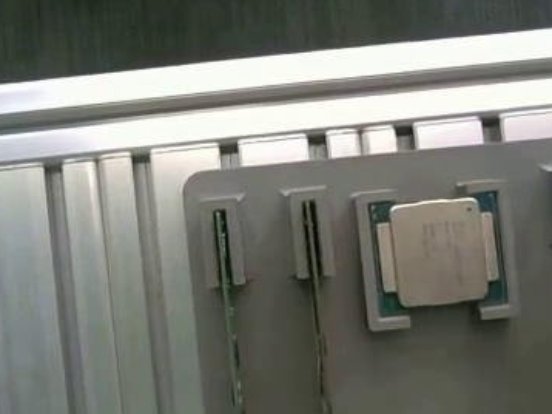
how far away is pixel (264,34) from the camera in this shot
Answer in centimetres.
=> 113.6 cm
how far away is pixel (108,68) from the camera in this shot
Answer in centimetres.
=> 111.5 cm
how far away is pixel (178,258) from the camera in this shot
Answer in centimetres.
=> 26.8 cm
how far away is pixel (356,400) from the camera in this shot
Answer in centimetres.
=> 26.0 cm
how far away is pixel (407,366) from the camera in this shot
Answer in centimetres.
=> 26.2 cm
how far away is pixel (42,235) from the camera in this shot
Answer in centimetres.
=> 26.9 cm
